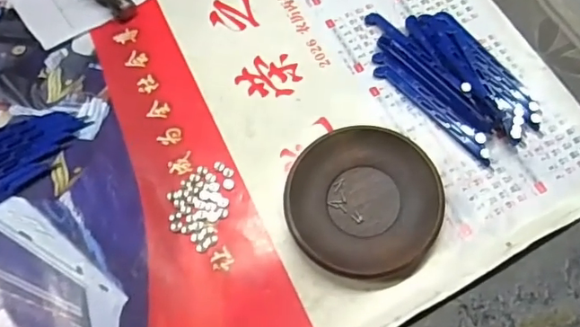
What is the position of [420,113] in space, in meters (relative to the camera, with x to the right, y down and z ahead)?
(0.110, -0.042, 0.426)

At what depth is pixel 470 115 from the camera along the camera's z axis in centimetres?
41.3

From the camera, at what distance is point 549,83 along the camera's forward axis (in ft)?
1.398

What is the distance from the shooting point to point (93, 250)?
0.404 m

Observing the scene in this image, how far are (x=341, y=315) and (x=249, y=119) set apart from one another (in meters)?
0.170

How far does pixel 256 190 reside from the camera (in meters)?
0.411

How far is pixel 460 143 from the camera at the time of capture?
41.1 cm

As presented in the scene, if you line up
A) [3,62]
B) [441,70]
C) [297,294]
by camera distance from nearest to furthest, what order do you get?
[297,294], [441,70], [3,62]

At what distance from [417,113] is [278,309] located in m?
0.188

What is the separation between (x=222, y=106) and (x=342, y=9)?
0.478ft

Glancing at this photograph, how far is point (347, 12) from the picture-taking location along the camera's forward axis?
0.472 metres

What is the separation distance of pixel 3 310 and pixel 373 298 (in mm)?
255

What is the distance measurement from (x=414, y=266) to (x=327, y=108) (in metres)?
0.146

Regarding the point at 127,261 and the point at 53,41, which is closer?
the point at 127,261

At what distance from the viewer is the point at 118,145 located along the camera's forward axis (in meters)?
0.435

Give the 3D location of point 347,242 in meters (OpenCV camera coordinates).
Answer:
(0.042, 0.056, 0.381)

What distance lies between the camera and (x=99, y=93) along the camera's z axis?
1.490 feet

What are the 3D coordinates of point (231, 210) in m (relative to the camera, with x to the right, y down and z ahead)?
(-0.043, 0.034, 0.406)

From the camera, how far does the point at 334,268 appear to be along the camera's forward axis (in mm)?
370

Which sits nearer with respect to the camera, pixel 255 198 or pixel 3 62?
pixel 255 198

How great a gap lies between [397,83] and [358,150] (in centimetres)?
7.5

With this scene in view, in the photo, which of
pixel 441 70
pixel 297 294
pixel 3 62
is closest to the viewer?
pixel 297 294

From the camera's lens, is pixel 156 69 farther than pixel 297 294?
Yes
